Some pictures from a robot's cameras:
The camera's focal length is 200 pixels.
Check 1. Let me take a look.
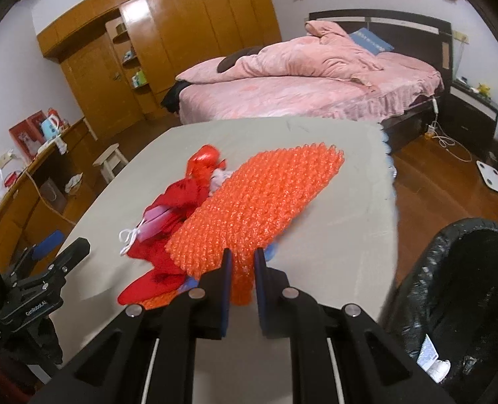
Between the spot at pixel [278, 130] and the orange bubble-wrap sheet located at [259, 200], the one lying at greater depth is the spot at pixel [278, 130].
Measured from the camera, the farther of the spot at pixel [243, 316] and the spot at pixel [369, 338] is the spot at pixel [243, 316].
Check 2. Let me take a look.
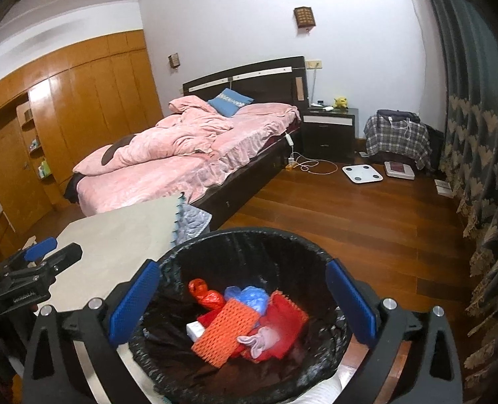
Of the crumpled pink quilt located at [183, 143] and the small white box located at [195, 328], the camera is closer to the small white box.
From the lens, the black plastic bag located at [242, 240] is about 401 mm away.
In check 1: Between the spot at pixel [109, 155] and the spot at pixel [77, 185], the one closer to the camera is the spot at pixel [77, 185].
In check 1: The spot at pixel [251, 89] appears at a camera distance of 818 mm.
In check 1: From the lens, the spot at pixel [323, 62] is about 759 mm away.
